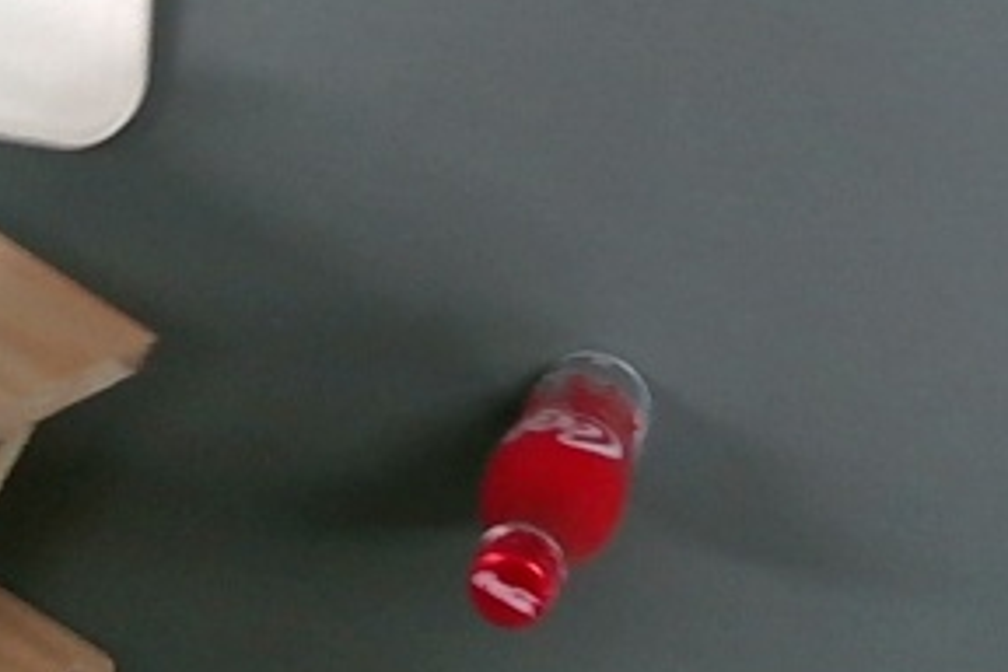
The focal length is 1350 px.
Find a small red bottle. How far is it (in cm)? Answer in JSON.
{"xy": [558, 474], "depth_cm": 48.1}
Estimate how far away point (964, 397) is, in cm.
60.0
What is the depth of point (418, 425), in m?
0.621
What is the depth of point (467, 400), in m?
0.617
